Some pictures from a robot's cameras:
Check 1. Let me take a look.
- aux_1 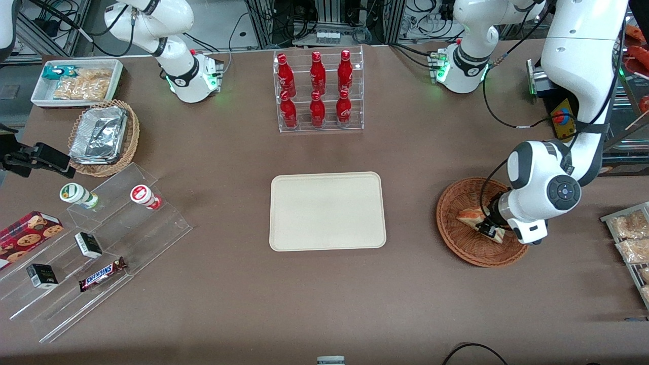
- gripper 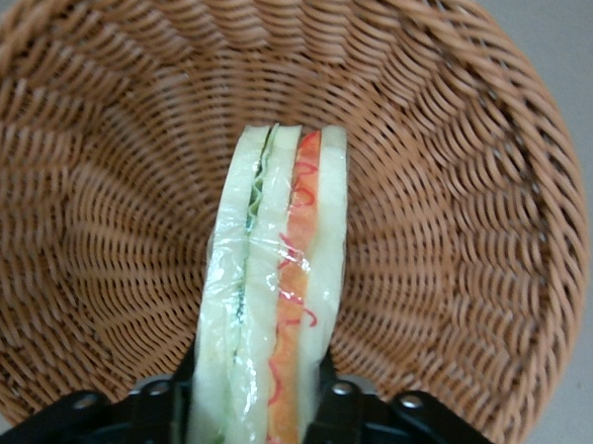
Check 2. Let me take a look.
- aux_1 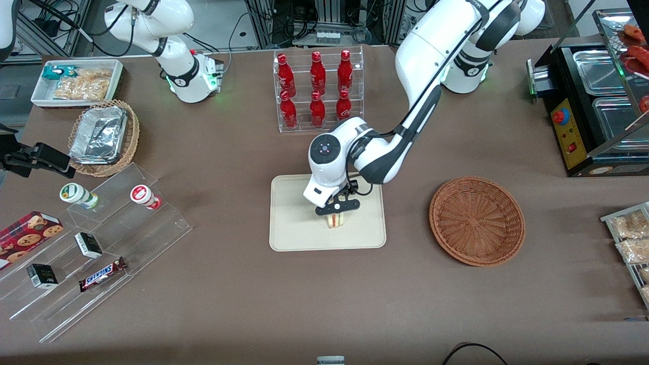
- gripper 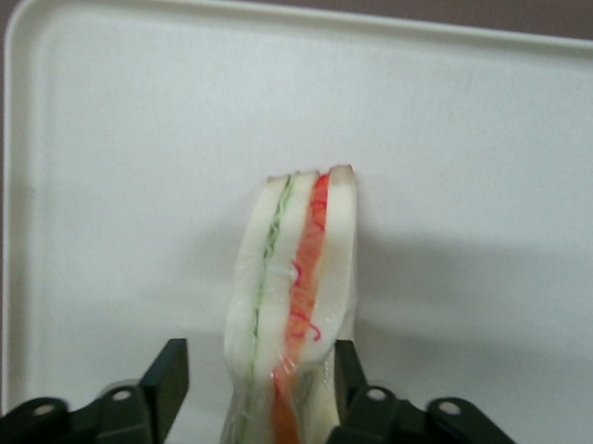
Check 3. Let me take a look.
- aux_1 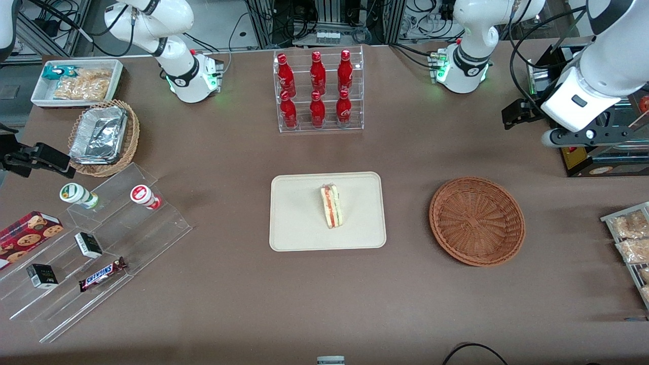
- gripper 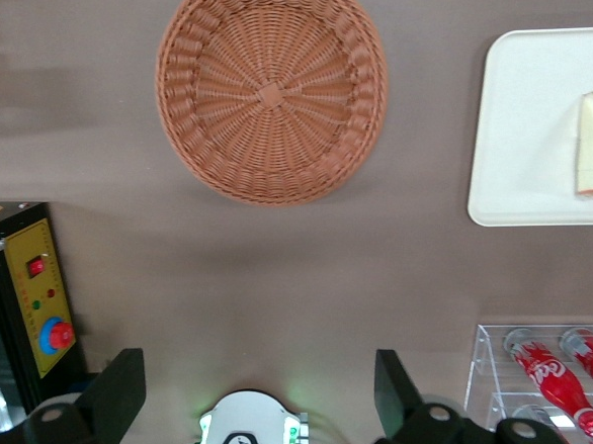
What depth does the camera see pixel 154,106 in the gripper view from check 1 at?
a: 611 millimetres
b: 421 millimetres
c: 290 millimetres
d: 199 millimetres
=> d
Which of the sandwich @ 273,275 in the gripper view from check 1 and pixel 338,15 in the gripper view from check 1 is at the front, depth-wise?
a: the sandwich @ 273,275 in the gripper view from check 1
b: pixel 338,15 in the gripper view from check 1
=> a
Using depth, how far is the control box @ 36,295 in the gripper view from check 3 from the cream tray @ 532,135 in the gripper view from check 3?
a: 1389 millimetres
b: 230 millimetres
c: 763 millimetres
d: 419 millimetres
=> c
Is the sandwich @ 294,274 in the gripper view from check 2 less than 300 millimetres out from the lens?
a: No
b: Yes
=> b
